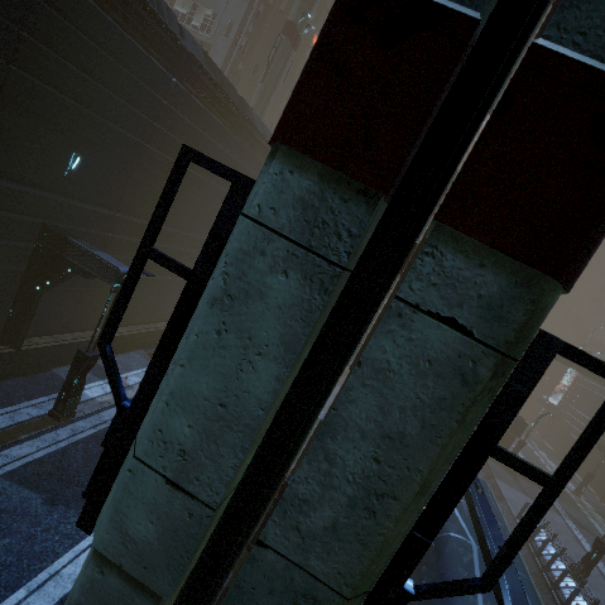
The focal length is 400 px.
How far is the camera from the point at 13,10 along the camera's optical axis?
1121 centimetres

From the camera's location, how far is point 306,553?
2.76 metres

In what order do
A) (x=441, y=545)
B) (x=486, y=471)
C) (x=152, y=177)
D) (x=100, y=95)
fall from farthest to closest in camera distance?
(x=486, y=471), (x=152, y=177), (x=100, y=95), (x=441, y=545)

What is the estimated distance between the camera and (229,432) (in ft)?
9.47

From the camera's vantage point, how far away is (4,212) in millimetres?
13517

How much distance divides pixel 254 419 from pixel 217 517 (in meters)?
1.08

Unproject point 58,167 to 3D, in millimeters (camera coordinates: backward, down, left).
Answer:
(-14660, -4600, 8406)

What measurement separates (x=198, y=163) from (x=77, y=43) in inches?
523

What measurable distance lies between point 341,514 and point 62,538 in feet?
31.8

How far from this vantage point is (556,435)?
52.6 metres

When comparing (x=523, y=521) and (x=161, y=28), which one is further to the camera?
(x=161, y=28)

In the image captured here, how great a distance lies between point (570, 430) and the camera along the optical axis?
4981 cm

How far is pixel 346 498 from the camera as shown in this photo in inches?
106

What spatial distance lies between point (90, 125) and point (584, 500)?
45.1 m

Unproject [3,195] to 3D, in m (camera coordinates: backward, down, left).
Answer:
(-13.15, -3.26, 9.27)

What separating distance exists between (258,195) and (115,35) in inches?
587

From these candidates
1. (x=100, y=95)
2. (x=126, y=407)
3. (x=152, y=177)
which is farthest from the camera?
(x=152, y=177)

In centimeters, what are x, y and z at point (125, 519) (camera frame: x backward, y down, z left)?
(-311, 172, 138)

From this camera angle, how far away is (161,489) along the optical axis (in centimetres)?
303

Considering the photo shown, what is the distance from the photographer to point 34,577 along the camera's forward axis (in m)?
8.19

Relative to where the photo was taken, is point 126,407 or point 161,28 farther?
point 161,28

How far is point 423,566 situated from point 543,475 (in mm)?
8153

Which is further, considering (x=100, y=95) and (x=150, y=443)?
(x=100, y=95)
